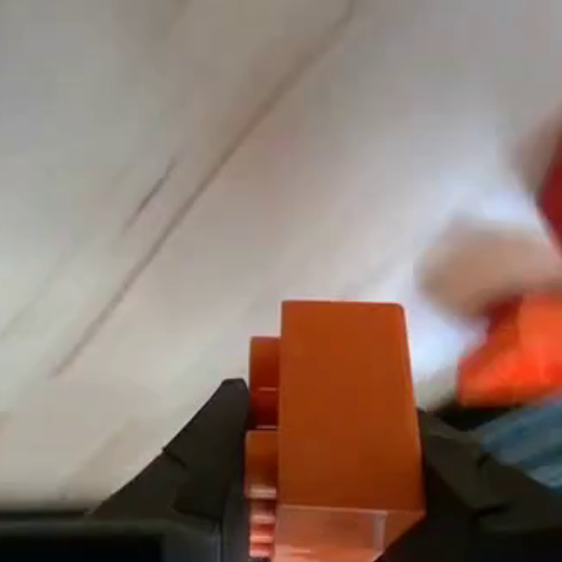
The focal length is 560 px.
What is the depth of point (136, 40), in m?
0.074
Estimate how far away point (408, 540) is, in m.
0.077
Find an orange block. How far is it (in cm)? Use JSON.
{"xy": [348, 496], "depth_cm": 7.1}
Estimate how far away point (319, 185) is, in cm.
10.3
